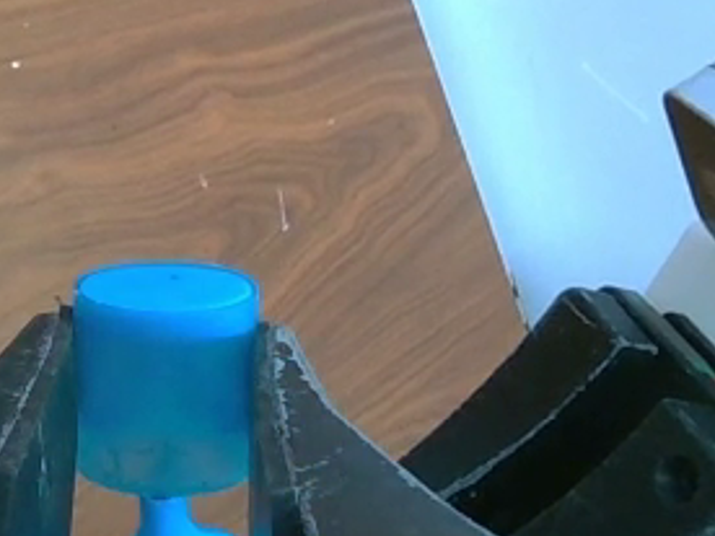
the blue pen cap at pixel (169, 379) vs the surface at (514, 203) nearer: The blue pen cap at pixel (169, 379).
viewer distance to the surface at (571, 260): 79 centimeters.
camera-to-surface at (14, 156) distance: 41 centimeters.
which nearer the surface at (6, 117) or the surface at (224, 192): The surface at (6, 117).
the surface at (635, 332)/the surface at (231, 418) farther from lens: The surface at (635, 332).
